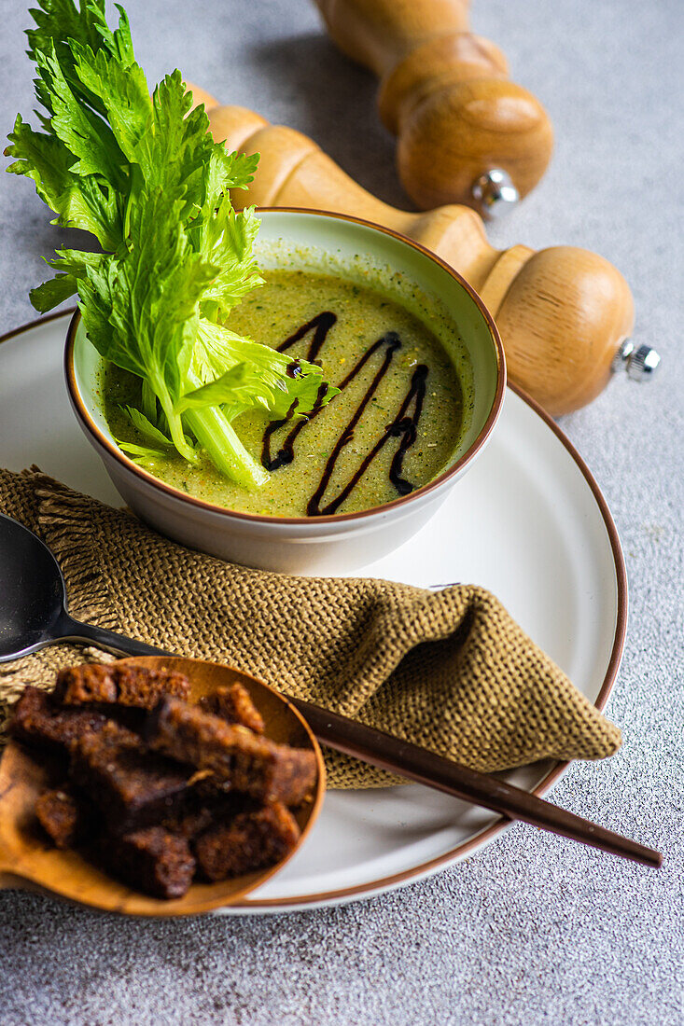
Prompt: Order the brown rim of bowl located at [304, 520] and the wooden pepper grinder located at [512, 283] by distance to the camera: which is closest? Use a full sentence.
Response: Depth-wise, of the brown rim of bowl located at [304, 520] and the wooden pepper grinder located at [512, 283], the nearer is the brown rim of bowl.

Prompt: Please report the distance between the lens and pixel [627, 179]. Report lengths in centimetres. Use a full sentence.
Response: Seen from the camera, pixel [627, 179] lies at a depth of 70.3 centimetres.

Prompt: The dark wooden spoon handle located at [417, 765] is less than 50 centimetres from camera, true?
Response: yes

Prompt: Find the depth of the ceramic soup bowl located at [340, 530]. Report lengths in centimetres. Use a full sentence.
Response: From the viewpoint of this photo, the ceramic soup bowl located at [340, 530] is 42.7 centimetres away.

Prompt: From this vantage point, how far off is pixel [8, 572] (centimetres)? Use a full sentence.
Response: Looking through the camera, pixel [8, 572] is about 44.5 centimetres away.

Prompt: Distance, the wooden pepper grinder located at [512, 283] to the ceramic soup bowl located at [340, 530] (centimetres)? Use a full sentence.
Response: Between the wooden pepper grinder located at [512, 283] and the ceramic soup bowl located at [340, 530], the distance is 16.4 centimetres.

